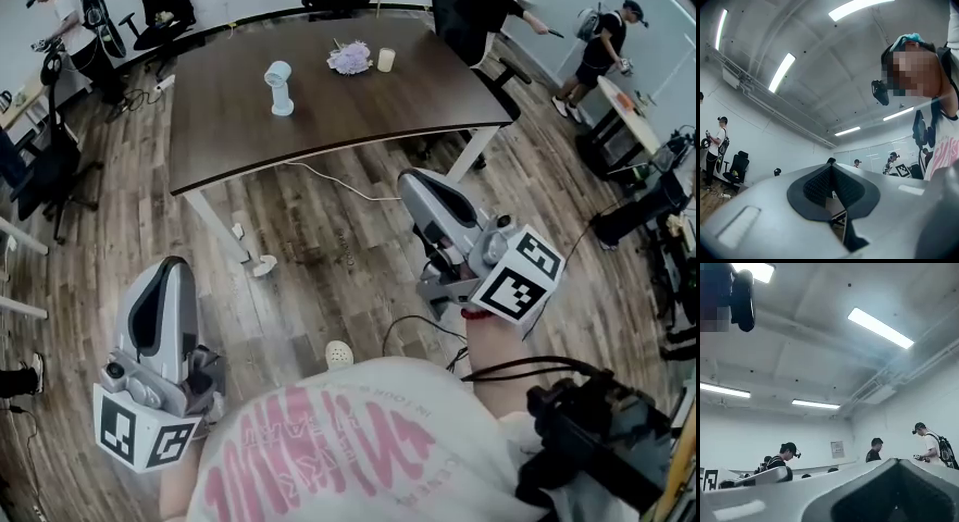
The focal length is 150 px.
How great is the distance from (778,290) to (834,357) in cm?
172.4

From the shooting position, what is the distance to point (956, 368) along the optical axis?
2328 mm

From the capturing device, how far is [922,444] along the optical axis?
292.3 cm

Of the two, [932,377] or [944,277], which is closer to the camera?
[944,277]

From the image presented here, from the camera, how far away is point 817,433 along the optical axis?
200.72 inches

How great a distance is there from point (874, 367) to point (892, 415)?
1.526 m

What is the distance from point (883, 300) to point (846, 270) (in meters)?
0.853

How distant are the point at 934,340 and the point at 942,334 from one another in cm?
24.3

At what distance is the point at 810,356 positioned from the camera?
342.4 cm

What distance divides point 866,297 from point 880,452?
4.041 meters

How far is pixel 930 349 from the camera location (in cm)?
289.0

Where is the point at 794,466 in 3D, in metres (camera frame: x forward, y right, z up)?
(4.405, -1.093, -2.056)

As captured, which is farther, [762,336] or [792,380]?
[792,380]

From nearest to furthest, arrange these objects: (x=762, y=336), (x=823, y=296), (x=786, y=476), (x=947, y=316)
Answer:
(x=786, y=476) < (x=947, y=316) < (x=823, y=296) < (x=762, y=336)

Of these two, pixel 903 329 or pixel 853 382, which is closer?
pixel 903 329

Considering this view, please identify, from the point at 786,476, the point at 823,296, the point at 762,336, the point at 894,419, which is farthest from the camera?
the point at 894,419

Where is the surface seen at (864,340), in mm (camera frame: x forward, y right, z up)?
(3144, 698, 1131)

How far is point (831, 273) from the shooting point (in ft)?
6.752

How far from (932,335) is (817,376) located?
2982 millimetres

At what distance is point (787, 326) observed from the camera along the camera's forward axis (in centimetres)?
280.5

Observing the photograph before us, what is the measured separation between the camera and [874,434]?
14.935 feet

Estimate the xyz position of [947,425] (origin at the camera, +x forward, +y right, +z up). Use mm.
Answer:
(2400, 2322, -745)

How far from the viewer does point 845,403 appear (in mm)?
4365
